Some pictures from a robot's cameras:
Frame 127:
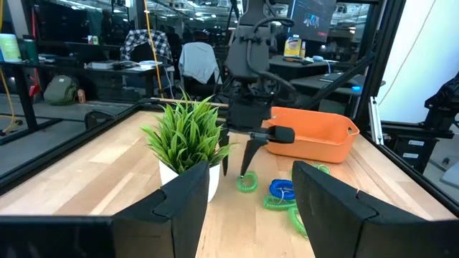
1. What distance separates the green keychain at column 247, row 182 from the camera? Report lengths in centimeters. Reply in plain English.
42.6 cm or so.
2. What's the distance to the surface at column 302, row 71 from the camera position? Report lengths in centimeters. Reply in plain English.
The depth is 129.6 cm.
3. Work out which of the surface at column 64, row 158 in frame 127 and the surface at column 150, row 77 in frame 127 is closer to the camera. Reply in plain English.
The surface at column 64, row 158 in frame 127 is closest.
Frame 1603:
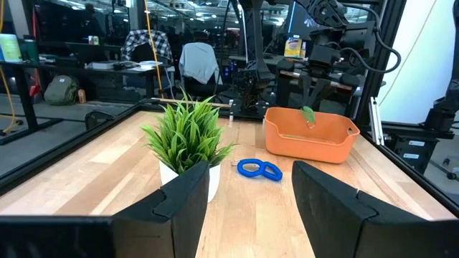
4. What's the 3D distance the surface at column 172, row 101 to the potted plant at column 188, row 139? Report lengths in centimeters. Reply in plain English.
The distance is about 56.1 cm.
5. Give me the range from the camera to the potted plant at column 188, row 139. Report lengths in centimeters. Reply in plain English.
The depth is 30.1 cm.
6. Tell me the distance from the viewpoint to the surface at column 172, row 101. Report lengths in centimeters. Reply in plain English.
It's about 82.7 cm away.
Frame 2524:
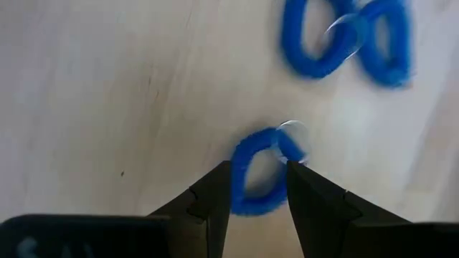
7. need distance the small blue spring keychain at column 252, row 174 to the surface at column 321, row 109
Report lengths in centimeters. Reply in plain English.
About 5.8 cm, straight-line.
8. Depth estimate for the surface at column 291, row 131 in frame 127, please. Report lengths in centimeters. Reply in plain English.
I'd estimate 41.3 cm.
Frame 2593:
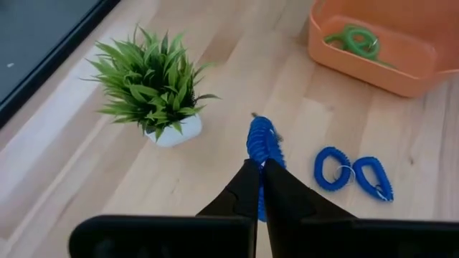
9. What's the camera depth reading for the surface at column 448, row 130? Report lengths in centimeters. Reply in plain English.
It's 31.3 cm away.
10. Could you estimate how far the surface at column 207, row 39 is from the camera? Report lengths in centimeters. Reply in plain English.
Maybe 42.5 cm.
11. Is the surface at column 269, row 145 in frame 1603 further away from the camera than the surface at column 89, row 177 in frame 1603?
Yep.
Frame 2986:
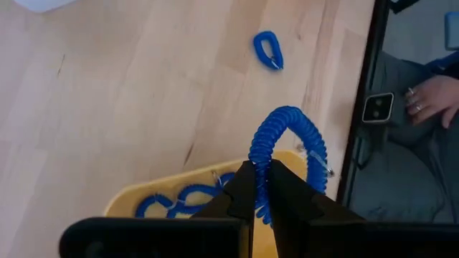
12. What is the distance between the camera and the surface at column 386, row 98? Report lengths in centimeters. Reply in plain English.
It's 33.2 cm away.
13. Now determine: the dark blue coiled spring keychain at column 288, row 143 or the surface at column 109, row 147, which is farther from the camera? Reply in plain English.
The dark blue coiled spring keychain at column 288, row 143 is further.
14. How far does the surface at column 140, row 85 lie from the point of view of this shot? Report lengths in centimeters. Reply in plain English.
It's 27.8 cm away.
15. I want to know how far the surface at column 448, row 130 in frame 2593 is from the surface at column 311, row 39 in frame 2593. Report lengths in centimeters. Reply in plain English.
The distance is about 22.5 cm.
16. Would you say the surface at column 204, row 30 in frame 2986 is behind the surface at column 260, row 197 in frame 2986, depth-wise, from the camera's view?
Yep.
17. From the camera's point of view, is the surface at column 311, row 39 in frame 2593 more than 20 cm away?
Yep.
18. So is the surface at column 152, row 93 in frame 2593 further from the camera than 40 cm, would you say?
Nope.
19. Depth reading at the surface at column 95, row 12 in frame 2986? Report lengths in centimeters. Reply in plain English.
The surface at column 95, row 12 in frame 2986 sits about 26.8 cm away.
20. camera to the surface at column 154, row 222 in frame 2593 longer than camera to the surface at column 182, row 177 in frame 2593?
Nope.
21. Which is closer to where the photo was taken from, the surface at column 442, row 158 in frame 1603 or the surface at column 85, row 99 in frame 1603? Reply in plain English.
The surface at column 442, row 158 in frame 1603 is closest.
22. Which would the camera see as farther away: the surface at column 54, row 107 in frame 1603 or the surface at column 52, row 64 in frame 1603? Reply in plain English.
I'd go with the surface at column 54, row 107 in frame 1603.
